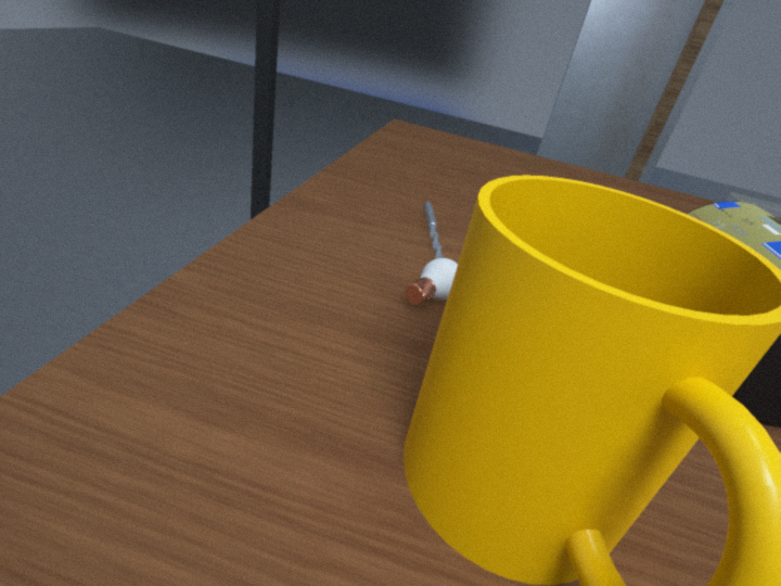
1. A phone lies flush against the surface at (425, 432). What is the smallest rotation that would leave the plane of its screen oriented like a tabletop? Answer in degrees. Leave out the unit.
90
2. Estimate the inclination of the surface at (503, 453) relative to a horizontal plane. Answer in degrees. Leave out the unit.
90
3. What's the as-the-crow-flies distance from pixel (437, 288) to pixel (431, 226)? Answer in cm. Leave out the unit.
10.1
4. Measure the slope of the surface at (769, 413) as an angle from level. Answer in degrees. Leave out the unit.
90
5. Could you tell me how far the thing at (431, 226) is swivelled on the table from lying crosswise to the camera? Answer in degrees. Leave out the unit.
88
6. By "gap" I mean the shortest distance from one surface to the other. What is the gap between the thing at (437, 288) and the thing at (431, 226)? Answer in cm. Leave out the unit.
2.8
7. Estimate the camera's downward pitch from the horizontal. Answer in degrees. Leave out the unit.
32
